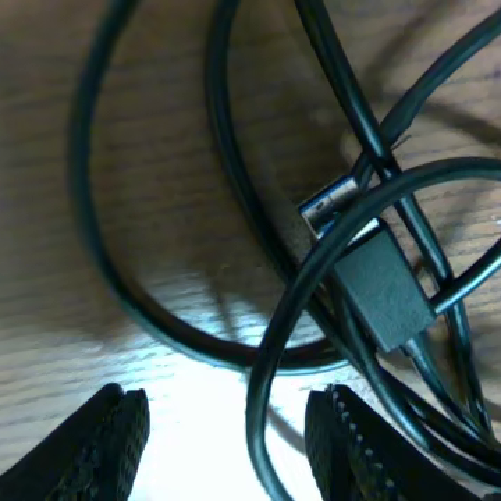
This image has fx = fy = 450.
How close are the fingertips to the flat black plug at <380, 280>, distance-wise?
Approx. 4.3 cm
